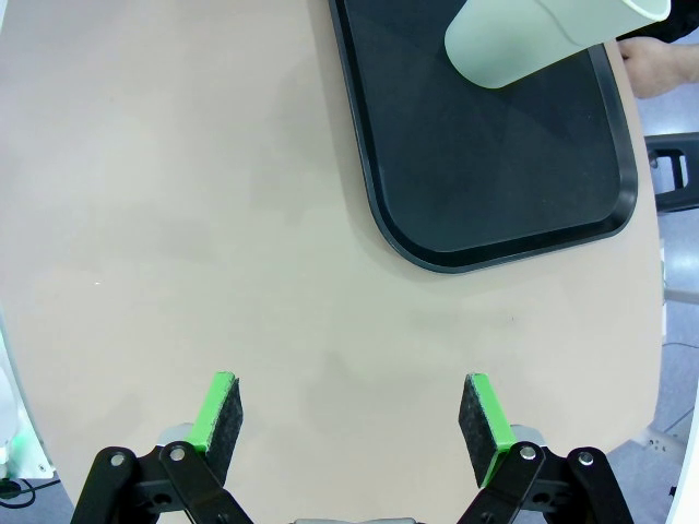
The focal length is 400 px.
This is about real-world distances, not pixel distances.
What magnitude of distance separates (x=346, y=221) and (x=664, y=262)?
1792 mm

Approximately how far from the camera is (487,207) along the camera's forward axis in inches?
11.00

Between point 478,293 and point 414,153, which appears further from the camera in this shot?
point 478,293

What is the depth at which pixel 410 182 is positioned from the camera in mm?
267

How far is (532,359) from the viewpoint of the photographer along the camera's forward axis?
0.302 metres

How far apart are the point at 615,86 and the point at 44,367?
55.4cm

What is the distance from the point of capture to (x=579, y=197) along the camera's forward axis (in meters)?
0.296

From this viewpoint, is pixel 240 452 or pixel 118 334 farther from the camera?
pixel 240 452

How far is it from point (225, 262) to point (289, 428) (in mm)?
127

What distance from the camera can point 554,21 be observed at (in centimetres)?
15.7

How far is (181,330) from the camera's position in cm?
25.0

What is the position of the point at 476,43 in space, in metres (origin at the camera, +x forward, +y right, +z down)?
(0.224, 0.084, -0.152)

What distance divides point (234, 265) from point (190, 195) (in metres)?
0.056

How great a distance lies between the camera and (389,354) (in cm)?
27.8

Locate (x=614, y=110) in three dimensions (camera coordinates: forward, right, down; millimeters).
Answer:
(297, 252, -154)

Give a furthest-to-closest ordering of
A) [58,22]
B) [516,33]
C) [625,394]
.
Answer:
[625,394] → [58,22] → [516,33]

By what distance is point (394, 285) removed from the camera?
0.275 meters

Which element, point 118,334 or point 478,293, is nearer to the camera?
point 118,334

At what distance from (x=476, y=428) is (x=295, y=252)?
0.181m

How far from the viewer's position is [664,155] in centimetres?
118.0

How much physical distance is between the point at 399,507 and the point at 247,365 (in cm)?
17.7

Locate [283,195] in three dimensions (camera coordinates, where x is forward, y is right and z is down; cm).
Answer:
(25.7, -4.5, -5.0)

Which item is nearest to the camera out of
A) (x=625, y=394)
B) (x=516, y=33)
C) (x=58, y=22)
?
(x=516, y=33)
